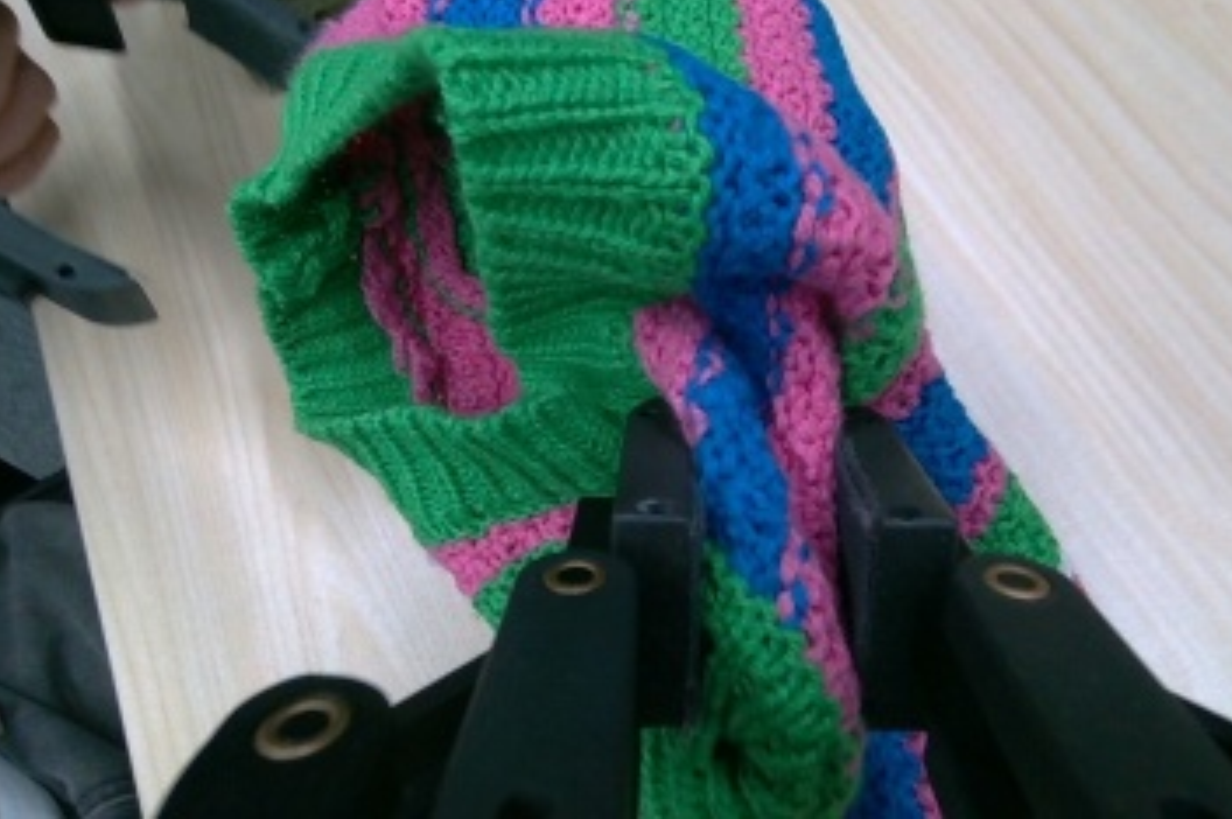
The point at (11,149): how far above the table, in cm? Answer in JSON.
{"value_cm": 6}
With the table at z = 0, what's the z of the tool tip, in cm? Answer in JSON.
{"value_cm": 11}
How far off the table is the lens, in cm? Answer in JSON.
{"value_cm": 22}
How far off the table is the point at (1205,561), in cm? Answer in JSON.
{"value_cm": 0}
